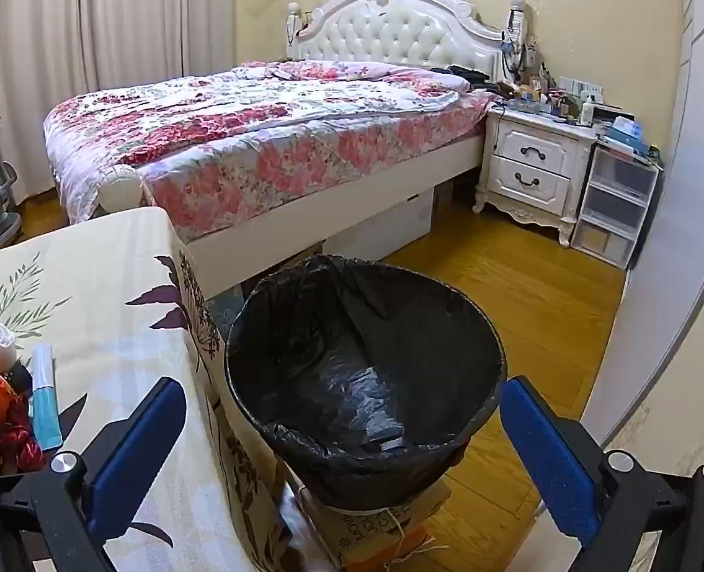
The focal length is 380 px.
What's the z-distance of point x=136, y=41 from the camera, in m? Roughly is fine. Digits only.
2.15
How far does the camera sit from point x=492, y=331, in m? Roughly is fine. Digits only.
0.37
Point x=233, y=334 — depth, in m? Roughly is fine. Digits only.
0.36
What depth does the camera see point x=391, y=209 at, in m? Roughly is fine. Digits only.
1.42
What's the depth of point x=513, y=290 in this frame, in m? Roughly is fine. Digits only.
1.37
